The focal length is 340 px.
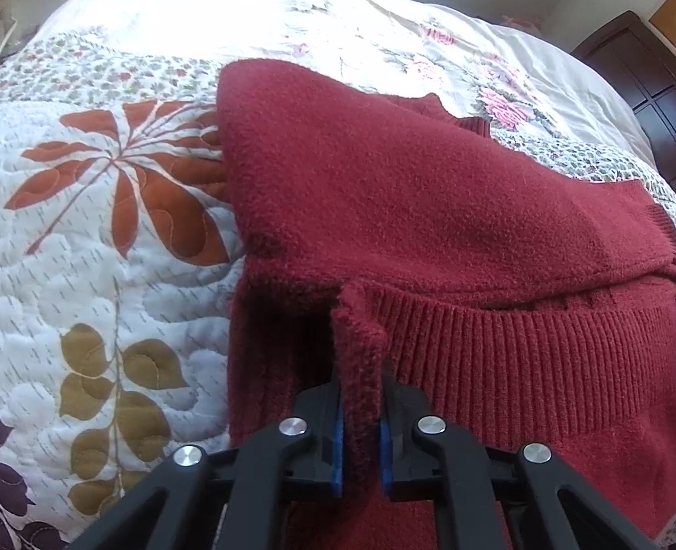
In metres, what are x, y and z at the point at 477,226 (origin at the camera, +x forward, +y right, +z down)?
(0.165, 0.072, -0.025)

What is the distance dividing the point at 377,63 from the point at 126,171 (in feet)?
2.08

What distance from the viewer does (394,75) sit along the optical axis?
1.968ft

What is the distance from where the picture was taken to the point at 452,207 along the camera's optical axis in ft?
0.55

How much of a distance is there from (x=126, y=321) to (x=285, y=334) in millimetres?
68

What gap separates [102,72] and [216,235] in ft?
0.80

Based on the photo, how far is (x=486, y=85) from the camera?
0.66 m

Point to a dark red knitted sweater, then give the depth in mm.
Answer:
(416, 204), 164 mm

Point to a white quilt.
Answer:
[53, 254]

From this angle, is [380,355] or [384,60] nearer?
[380,355]

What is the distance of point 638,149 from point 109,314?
1.24 metres

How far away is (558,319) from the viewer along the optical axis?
5.92 inches

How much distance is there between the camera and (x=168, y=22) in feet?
1.81

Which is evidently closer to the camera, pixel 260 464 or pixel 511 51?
pixel 260 464

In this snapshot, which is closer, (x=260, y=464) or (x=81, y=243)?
(x=260, y=464)

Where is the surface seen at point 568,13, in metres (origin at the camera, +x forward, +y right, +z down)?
(1.106, 1.212, -1.419)

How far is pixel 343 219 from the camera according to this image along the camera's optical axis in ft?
0.48

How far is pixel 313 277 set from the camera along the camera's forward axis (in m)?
0.12

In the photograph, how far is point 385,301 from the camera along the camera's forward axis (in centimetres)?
13.1
